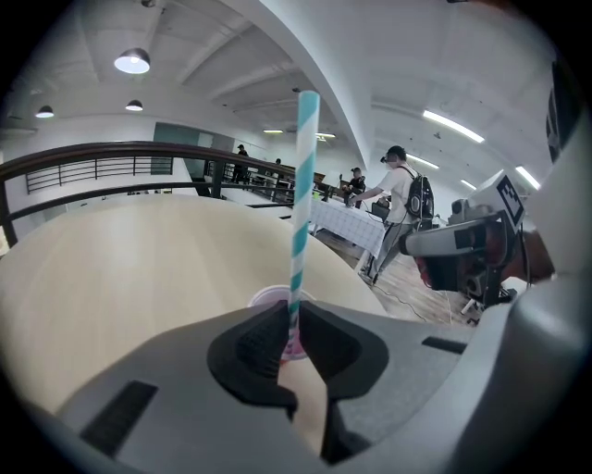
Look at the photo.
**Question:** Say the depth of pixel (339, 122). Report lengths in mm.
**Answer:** 2049 mm.

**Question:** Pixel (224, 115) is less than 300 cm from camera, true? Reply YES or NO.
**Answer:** NO.

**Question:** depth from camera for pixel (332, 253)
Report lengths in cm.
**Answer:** 43.0 cm.

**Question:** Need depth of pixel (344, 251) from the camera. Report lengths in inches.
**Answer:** 91.3 in.

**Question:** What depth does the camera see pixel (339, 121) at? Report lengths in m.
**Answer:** 2.010 m.

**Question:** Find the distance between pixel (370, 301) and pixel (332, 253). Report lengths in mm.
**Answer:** 188 mm.

